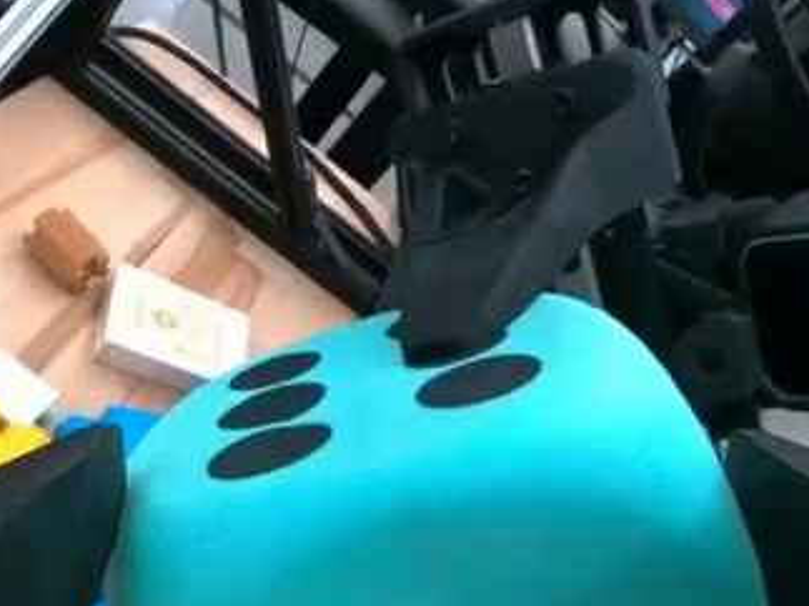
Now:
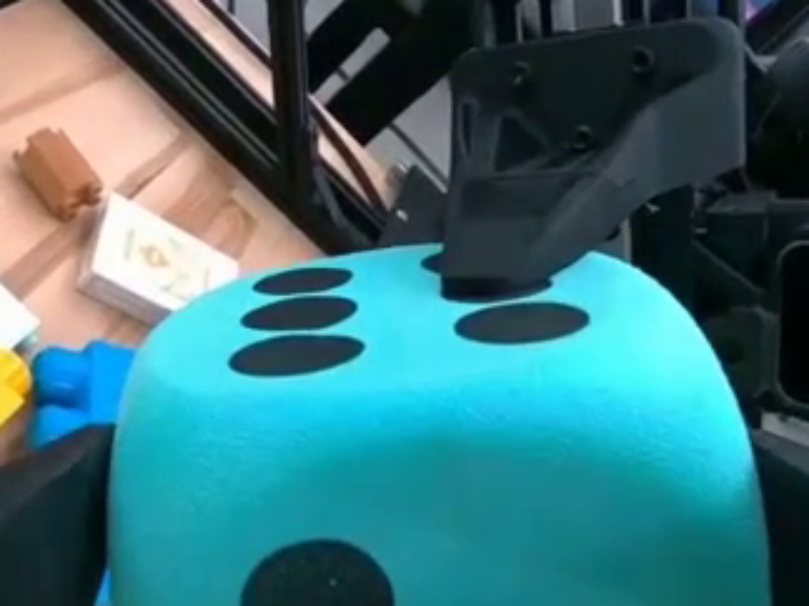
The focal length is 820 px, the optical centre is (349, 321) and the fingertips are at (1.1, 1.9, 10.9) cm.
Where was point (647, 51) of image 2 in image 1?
[567, 91]
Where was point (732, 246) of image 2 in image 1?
[692, 256]
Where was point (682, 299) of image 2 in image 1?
[641, 323]
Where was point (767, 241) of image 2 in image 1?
[725, 246]
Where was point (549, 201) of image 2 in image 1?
[494, 253]
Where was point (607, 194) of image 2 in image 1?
[550, 235]
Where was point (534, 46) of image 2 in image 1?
[463, 102]
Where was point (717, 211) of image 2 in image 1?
[673, 224]
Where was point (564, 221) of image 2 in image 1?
[512, 269]
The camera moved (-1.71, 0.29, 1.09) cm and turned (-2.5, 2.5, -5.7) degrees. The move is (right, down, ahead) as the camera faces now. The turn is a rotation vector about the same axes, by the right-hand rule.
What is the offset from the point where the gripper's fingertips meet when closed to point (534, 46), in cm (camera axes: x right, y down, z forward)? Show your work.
Same point in image 1: (463, 102)
Lens distortion: small
Corrected for the turn = (463, 102) rotated by (2.5, -2.5, 5.7) degrees = (451, 75)
Disparity in x = 451 - 534 = -83 px
Pixels from centre = 451 - 349 = 102 px
Depth = (focal length * move right - pixels from centre * move ahead) / disparity = (820 * (-1.71) - 102 * 1.09) / (-83) = (-1402.2 - 111.18) / (-83) = -1513.38 / (-83) = 18.2 cm
Right of the camera = (x - centre x) * depth / focal length = (534 - 349) * 18.2 / 820 = 4.1 cm
Down from the camera = (y - centre y) * depth / focal length = (46 - 321) * 18.2 / 820 = -6.1 cm
Offset = (right, down, depth) - fingertips = (4.1, -6.1, 18.2) - (1.1, 1.9, 10.9) = (3.0, -8.0, 7.3) cm
Would closing now pinch that exact spot? no
